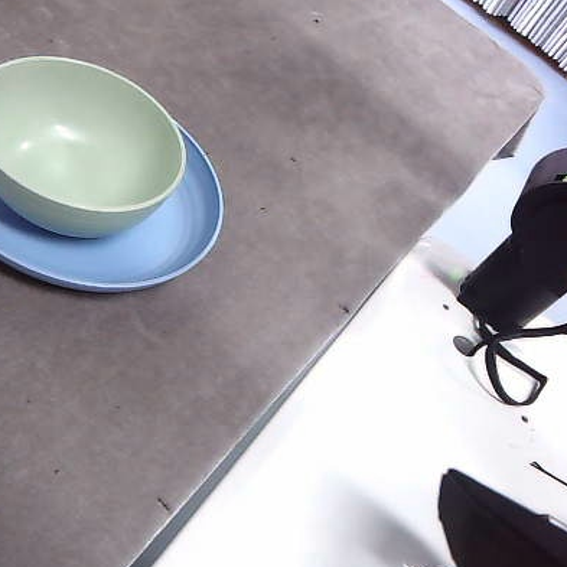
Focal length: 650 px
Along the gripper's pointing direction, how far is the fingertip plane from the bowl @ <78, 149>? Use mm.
382 millimetres
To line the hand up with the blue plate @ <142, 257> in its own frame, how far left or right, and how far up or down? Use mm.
Left 41 millimetres, down 37 millimetres
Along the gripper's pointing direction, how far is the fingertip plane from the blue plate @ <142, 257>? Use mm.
334 millimetres
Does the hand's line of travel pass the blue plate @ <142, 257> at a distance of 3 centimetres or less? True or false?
False
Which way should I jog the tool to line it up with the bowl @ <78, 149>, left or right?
Left
